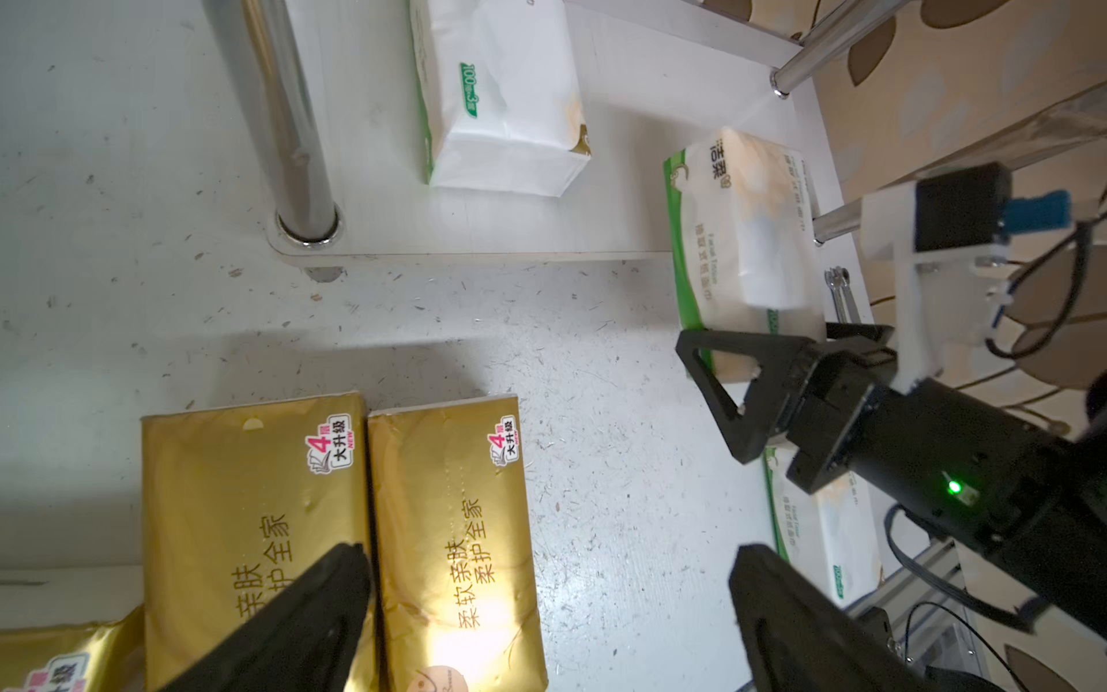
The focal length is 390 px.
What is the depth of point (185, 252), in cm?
23.1
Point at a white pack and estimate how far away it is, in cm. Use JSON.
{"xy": [743, 239], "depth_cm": 20.8}
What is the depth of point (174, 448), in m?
0.164
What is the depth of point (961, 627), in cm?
52.0
